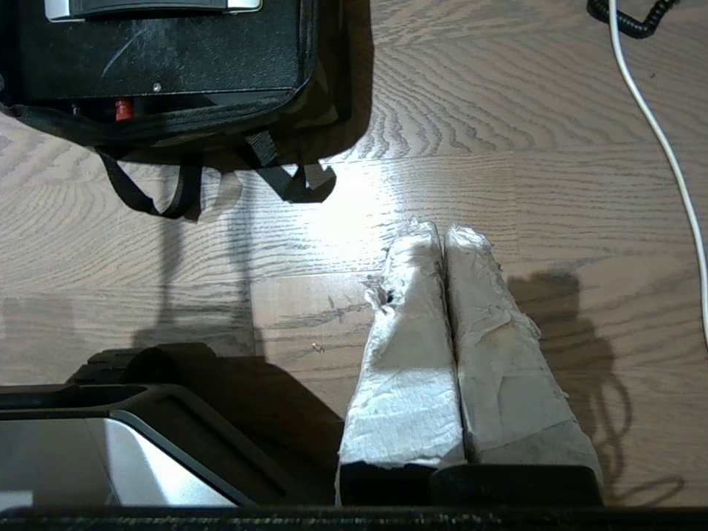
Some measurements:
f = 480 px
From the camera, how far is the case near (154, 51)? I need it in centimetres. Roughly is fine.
Somewhere near 44 centimetres.

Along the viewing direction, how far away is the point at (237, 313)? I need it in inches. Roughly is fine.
I'd say 23 inches.

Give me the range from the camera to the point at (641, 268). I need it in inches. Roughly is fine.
The point at (641, 268) sits about 21 inches away.

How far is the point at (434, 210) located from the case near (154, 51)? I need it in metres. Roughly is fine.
Straight line: 0.32 metres.

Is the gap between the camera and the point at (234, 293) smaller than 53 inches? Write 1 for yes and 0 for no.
1

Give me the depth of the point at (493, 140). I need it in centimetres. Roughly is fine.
Looks like 55 centimetres.

